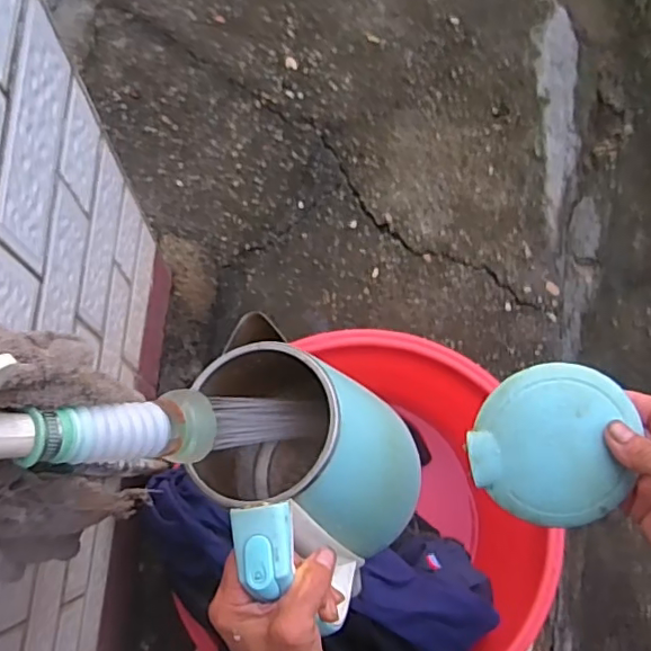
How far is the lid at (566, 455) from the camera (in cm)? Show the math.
Edge pixels: (466, 434), (643, 433)
Real size ~ 11.1 cm
Size in pixels = sqrt((643 - 466)**2 + (434 - 433)**2) = 177 px
Focal length ~ 640 px
Distance from the camera = focal length * real size / size in pixels = 640 * 11.1 / 177 = 40.1 cm
